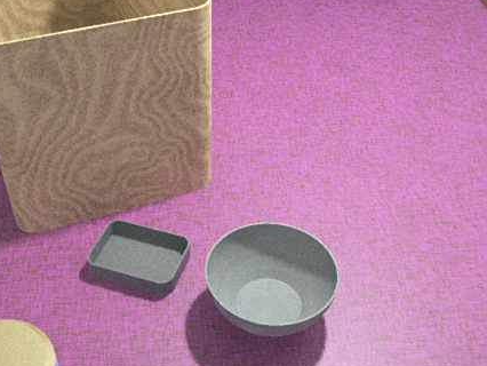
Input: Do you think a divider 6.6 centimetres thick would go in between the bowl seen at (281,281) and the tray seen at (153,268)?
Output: nope
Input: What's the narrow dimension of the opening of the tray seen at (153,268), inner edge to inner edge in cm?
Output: 5.4 centimetres
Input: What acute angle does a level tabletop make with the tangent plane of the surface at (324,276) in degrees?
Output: 64°
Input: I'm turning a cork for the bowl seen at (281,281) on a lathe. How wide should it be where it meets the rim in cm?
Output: 10.1 centimetres
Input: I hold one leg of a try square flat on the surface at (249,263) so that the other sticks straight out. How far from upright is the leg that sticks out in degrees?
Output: 50°
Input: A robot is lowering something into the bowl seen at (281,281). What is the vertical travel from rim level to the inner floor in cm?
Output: 4.2 centimetres
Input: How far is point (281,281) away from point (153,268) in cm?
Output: 11.1 centimetres
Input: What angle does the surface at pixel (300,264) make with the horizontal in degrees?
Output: 54°
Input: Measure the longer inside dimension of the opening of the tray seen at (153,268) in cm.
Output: 7.5 centimetres
